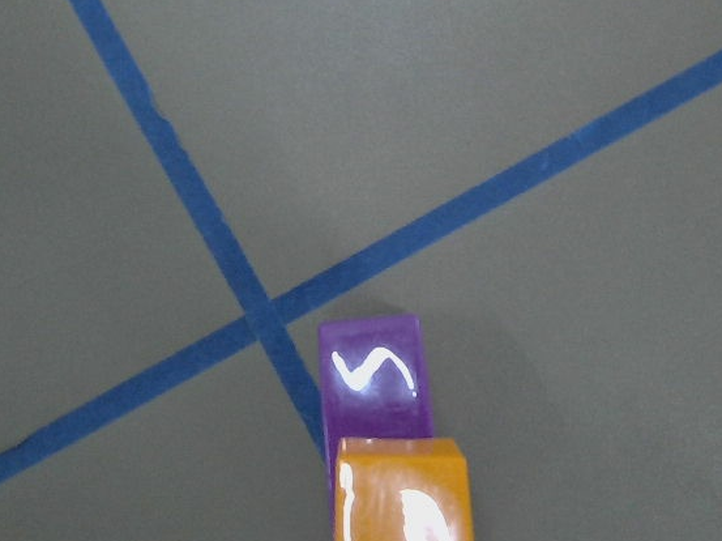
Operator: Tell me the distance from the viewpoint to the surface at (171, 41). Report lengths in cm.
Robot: The surface at (171, 41) sits about 21.3 cm away.
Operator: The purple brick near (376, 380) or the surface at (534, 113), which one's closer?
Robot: The purple brick near (376, 380) is closer to the camera.
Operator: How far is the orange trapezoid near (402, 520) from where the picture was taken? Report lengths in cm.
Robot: Looks like 13.9 cm.
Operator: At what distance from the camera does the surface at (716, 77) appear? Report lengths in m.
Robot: It's 0.207 m away.
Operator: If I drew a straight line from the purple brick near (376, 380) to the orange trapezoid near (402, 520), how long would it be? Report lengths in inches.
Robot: Close to 1.8 in.
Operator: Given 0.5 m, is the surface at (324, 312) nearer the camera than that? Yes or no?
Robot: yes
